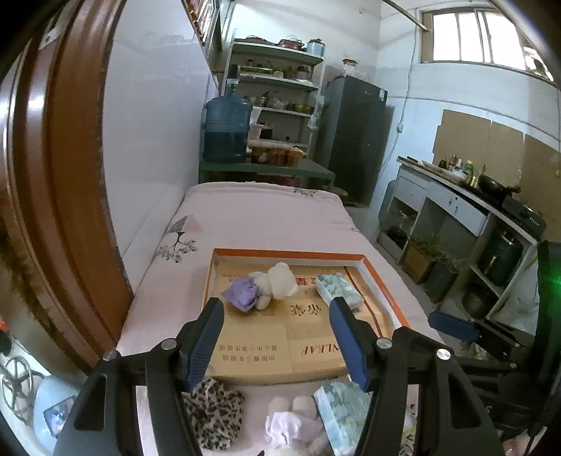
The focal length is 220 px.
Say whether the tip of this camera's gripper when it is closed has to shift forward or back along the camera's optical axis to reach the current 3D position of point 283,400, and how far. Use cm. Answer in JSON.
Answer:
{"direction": "forward", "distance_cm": 4.0}

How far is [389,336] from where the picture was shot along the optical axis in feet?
0.926

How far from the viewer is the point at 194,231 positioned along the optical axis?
46.6cm

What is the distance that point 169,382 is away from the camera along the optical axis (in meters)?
0.054

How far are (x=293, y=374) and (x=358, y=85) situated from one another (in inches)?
95.24

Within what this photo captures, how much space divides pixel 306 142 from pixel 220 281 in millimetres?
2259

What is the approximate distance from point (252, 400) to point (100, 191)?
0.961 feet

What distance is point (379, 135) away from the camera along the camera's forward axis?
6.694ft

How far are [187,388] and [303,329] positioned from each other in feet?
0.788

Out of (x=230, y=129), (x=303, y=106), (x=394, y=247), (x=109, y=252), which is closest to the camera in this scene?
(x=109, y=252)

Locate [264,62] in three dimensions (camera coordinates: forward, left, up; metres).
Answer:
(1.773, 0.157, 2.052)

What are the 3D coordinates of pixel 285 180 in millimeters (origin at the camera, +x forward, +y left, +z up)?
(1832, -62, 568)

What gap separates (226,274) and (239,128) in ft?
3.298

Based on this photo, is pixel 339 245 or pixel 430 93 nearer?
pixel 339 245

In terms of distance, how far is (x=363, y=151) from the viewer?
2.124m

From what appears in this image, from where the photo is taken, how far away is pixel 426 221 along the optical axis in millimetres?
1265

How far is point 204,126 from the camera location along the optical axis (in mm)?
1006

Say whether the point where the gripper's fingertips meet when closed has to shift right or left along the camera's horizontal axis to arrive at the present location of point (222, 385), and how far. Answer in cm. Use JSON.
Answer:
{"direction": "left", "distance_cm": 5.6}

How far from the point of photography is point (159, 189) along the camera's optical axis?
421 millimetres

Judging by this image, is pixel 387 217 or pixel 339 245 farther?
pixel 387 217

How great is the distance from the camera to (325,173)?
123.3 cm

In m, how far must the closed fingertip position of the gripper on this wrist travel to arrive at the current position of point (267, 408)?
0.151

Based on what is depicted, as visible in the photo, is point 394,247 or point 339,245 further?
point 394,247

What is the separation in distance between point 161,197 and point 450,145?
2094 mm

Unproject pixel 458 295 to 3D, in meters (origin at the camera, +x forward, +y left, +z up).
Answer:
(0.976, -1.144, -0.320)

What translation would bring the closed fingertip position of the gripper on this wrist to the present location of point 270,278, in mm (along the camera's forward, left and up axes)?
(178, 11, -13)

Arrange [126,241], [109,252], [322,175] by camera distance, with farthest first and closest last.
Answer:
[322,175] > [126,241] > [109,252]
